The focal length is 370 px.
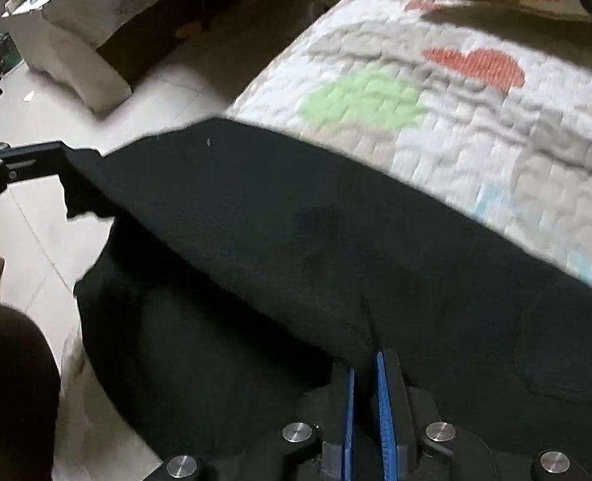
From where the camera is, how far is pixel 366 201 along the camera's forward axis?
206 mm

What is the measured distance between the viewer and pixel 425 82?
27.2 centimetres

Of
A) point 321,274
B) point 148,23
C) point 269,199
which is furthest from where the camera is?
point 148,23

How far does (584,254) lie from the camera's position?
188mm

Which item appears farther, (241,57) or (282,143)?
(241,57)

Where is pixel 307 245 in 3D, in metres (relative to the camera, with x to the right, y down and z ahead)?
(0.006, 0.003, 0.193)

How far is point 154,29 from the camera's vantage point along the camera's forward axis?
39.08 inches

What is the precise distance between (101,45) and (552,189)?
1.18 metres

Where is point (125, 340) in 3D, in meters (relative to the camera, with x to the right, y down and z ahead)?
(-0.120, 0.066, 0.232)

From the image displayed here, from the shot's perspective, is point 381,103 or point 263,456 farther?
point 381,103

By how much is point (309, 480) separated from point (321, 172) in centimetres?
18.5

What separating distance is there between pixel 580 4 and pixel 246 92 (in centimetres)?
33.0

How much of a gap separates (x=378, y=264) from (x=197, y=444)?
0.14 m

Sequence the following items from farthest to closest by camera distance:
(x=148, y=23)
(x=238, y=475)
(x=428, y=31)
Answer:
(x=148, y=23)
(x=428, y=31)
(x=238, y=475)

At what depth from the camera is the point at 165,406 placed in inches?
7.92

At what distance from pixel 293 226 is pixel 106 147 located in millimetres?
960

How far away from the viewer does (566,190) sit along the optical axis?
0.683ft

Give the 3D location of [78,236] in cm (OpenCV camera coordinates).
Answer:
(-54.2, -1.6, 80.9)

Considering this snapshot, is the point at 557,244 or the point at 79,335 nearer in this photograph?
the point at 557,244

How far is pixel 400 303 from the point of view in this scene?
16.8 centimetres

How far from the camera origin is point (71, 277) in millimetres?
756

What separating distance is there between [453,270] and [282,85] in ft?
0.79

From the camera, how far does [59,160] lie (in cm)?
19.5
